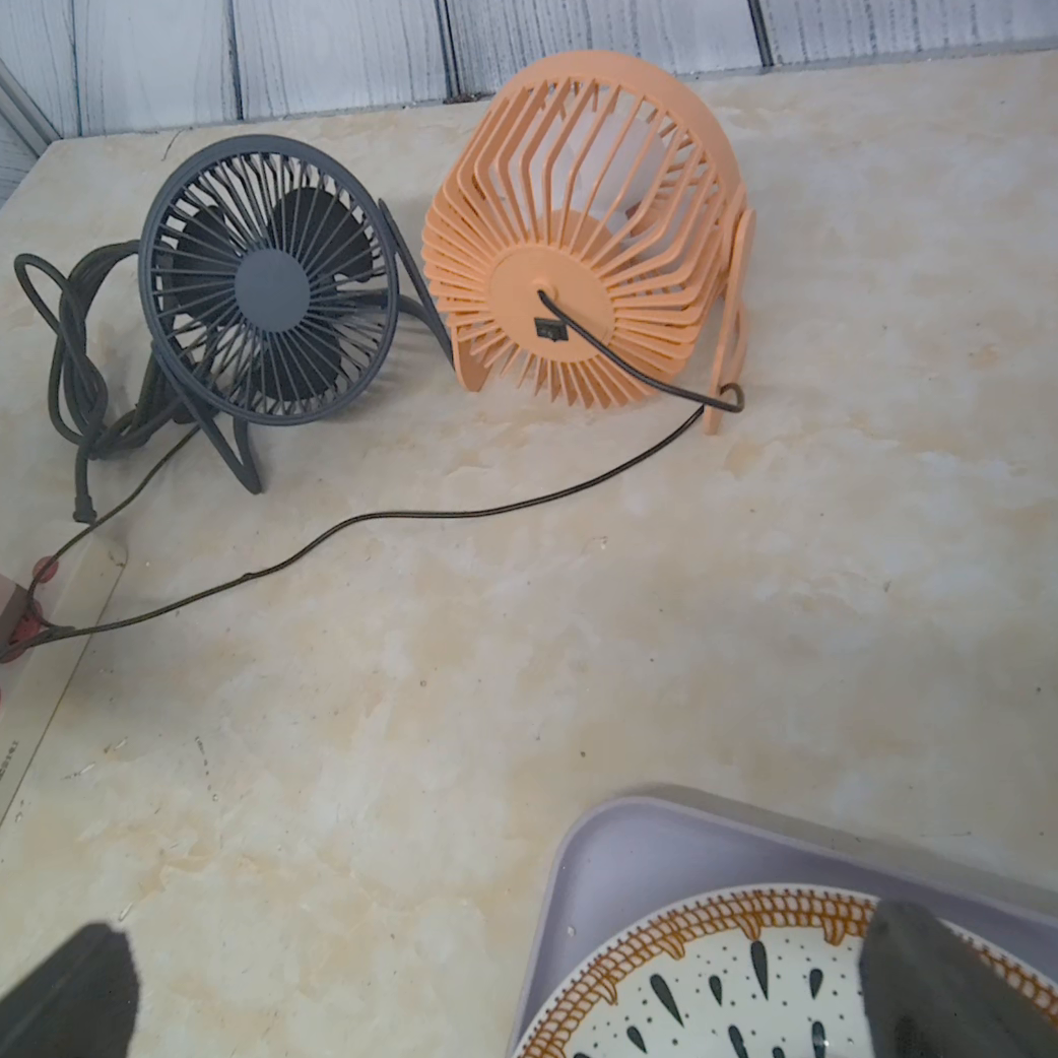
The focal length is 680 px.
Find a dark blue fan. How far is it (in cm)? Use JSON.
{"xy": [268, 284], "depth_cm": 35.1}
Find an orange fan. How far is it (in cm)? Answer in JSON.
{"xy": [586, 234], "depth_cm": 29.6}
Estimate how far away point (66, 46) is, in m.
0.623
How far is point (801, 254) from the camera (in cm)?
35.8
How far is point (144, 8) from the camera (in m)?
0.569
